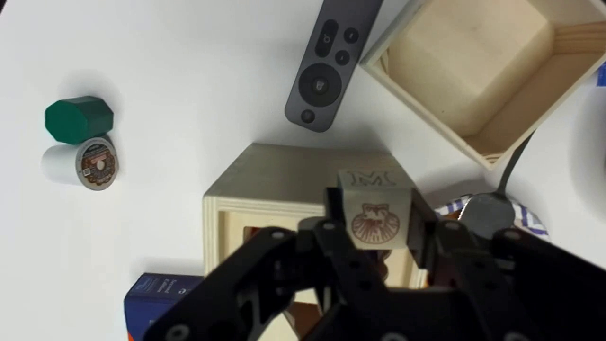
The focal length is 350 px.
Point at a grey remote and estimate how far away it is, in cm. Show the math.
Pixel: (348, 15)
Endpoints: (306, 48), (354, 68)
Apparent size = √((354 - 306)² + (68 - 48)²) = 52 px
Actual size ≈ 4.6 cm
Depth = focal length × actual size / apparent size = 350 × 4.6 / 52 = 31.0 cm
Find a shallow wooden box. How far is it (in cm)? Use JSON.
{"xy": [266, 193], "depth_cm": 21.9}
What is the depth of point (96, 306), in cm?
41.1
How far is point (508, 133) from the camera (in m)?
0.287
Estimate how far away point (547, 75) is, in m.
0.293
